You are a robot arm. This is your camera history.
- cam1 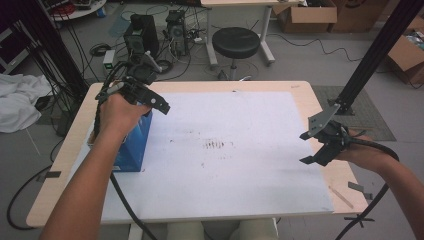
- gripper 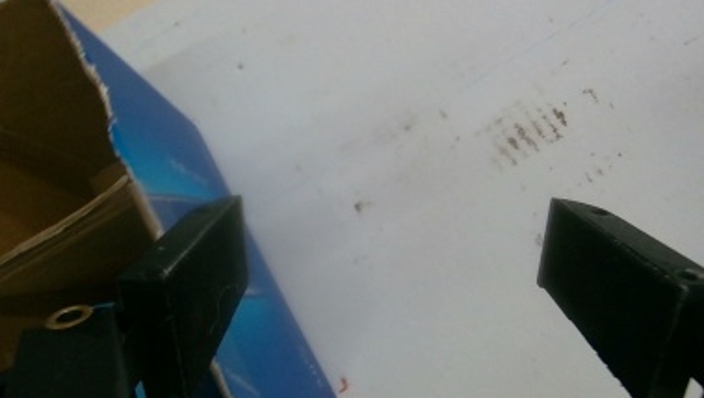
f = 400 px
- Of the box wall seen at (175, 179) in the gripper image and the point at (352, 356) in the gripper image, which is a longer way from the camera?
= point at (352, 356) in the gripper image
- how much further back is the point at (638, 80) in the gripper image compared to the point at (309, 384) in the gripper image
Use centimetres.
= 8.1
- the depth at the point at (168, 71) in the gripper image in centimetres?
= 34.0
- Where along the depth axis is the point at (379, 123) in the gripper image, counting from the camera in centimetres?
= 32.9
